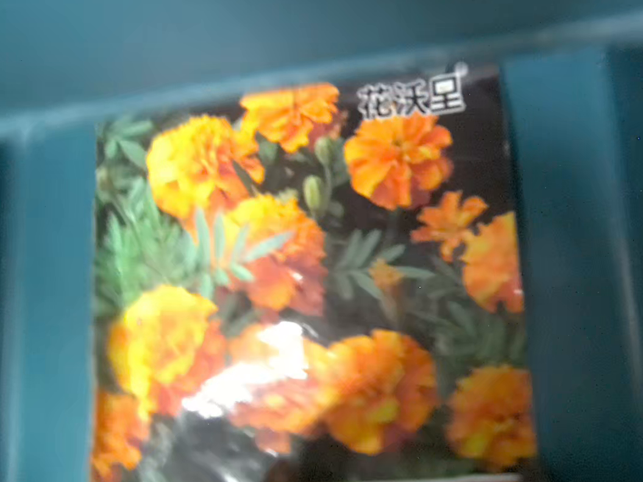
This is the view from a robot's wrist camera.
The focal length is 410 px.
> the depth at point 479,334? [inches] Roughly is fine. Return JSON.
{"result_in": 4}
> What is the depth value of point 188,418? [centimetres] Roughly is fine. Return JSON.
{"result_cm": 11}
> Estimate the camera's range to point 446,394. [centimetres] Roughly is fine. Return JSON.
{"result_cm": 9}
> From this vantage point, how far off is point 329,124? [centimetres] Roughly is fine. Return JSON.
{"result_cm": 11}
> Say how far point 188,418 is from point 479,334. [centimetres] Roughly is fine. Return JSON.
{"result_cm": 8}
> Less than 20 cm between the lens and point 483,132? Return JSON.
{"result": true}
